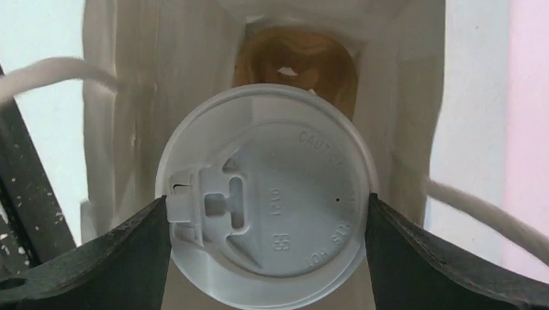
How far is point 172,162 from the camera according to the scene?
14.3 cm

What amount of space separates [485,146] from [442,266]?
27.10 inches

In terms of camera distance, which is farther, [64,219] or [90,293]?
[64,219]

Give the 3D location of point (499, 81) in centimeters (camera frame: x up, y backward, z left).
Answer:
(12.6, -67.1, -38.3)

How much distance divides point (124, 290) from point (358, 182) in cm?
8.5

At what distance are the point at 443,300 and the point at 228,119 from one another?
0.296 ft

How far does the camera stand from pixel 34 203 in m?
0.300

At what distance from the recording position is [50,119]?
29.4cm

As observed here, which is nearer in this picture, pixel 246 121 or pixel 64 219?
pixel 246 121

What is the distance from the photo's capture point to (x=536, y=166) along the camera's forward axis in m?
0.697

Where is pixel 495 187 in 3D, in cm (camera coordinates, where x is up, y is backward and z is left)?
(-6.1, -74.0, -41.5)

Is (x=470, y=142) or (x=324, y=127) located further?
(x=470, y=142)

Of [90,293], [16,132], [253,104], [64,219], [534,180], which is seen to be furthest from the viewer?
[534,180]

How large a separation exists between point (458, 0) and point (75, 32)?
50.3cm

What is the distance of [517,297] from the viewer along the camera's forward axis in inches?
2.43

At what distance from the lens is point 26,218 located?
11.76 inches

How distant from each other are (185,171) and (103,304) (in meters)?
0.066

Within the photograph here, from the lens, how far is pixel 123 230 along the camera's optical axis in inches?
4.20

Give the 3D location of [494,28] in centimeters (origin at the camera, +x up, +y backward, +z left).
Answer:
(20.1, -62.8, -34.9)

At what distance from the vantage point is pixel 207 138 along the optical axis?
5.58 inches

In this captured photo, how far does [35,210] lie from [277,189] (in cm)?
24.5

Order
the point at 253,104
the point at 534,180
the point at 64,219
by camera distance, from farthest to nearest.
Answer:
the point at 534,180
the point at 64,219
the point at 253,104

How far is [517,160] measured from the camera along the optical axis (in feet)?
2.365
